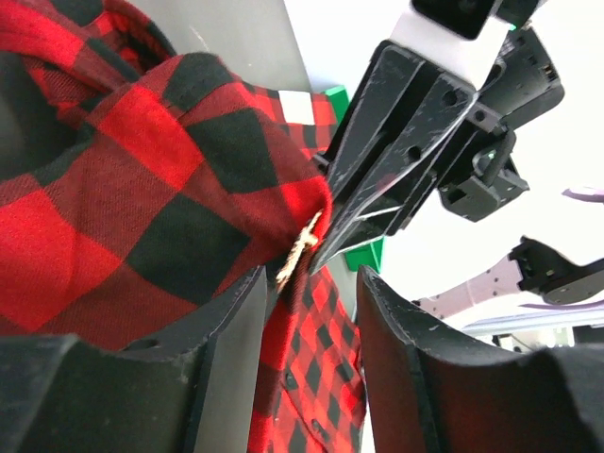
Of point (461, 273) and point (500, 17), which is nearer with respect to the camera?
point (500, 17)

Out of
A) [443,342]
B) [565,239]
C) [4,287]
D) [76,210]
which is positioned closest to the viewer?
[443,342]

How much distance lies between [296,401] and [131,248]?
1.027ft

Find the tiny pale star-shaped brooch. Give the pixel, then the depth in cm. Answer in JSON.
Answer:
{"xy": [300, 247], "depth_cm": 16.8}

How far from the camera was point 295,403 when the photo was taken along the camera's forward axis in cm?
41.1

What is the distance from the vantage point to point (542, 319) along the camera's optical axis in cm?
98.4

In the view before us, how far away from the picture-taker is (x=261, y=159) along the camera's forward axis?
0.565 ft

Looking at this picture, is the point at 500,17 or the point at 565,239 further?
the point at 565,239

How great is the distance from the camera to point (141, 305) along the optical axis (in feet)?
0.566

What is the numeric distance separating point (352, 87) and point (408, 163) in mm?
742

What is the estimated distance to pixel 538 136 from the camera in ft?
2.407

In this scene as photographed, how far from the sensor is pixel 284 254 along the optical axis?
0.175 metres

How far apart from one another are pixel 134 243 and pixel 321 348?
1.320ft

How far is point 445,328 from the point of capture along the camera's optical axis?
84 millimetres

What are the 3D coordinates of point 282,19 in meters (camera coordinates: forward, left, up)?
(0.778, 0.052, 0.442)

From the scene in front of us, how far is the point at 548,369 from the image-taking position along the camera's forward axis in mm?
34

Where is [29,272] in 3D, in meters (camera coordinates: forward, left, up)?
(0.154, 0.117, -0.019)

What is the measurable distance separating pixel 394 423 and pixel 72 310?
5.98 inches
